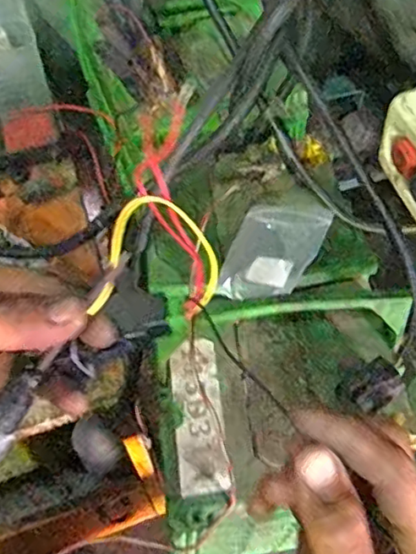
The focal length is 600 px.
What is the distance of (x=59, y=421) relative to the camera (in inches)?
20.54

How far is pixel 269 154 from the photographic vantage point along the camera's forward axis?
1.624 ft

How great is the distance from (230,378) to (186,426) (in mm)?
41

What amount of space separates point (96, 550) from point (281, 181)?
0.672 meters

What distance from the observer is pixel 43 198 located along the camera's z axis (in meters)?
0.644

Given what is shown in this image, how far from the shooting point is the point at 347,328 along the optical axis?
414 millimetres

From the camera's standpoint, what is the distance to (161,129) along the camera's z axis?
1.723 ft

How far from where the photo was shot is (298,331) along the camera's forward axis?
0.417 m

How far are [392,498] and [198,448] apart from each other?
15.6 centimetres

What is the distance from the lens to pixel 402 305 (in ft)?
1.269

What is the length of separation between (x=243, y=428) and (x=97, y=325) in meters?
0.134

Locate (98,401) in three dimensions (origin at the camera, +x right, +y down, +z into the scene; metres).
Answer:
(-0.091, 0.105, 0.527)

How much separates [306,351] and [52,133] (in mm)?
412

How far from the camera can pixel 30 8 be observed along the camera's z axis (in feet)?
2.312

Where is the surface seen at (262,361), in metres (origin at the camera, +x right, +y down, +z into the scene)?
(0.038, 0.057, 0.404)

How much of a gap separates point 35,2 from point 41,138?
169 mm

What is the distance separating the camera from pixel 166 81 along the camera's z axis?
1.678ft

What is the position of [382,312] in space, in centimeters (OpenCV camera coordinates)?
(11.6, 2.3, 38.6)
